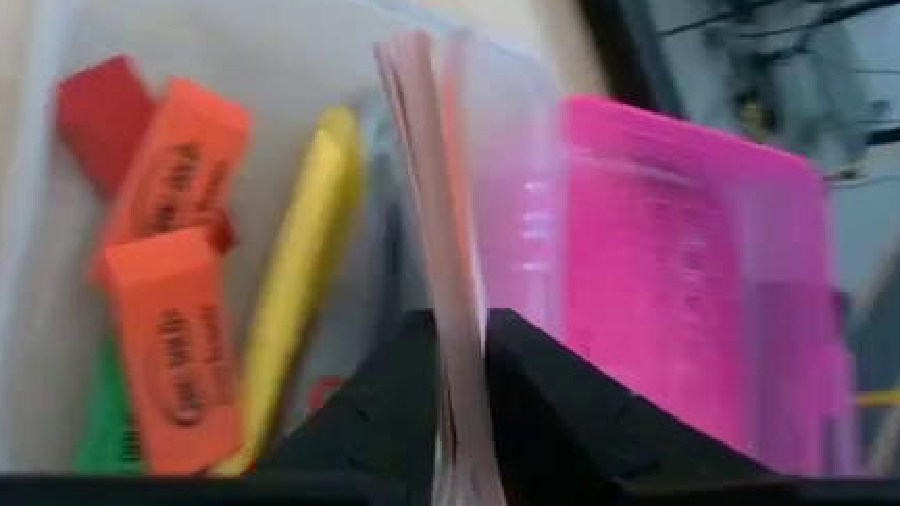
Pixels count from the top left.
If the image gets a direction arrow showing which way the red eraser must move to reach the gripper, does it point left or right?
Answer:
right
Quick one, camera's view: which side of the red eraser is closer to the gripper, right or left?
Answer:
right
